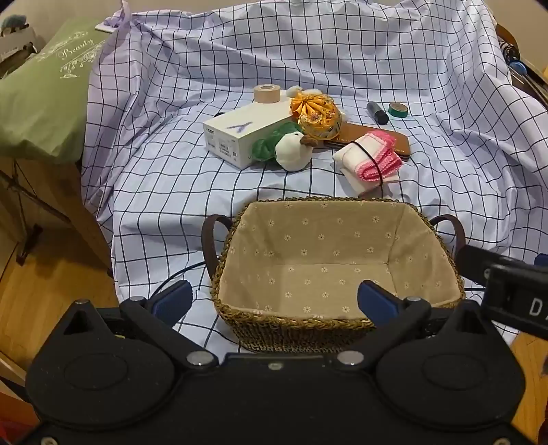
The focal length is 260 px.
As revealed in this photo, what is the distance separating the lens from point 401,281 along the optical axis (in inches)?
11.21

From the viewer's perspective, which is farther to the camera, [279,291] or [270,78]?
[270,78]

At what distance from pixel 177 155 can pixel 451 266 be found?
1.338ft

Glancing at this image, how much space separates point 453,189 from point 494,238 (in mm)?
107

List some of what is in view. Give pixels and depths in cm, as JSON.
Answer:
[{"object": "pink-edged folded cloths", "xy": [368, 159], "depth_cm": 29.4}, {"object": "orange fabric pouch", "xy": [316, 114], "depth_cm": 34.9}, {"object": "white-and-green plush bird", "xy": [291, 150], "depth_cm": 30.5}]

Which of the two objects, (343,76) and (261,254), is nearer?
(261,254)

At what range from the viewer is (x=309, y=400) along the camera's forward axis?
4.5cm

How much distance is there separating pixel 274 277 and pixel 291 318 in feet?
0.490

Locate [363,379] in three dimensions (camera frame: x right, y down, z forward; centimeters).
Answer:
(2.1, 3.7, 5.0)

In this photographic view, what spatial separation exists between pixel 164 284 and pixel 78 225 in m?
0.489

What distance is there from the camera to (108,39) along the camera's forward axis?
34.3cm

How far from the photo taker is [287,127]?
337 mm

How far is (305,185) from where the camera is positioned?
32.1 centimetres

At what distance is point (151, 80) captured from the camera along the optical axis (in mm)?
455

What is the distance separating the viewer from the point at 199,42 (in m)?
0.448

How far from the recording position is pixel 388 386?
0.045 meters

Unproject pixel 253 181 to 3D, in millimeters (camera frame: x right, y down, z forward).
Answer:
(-31, -55, 330)
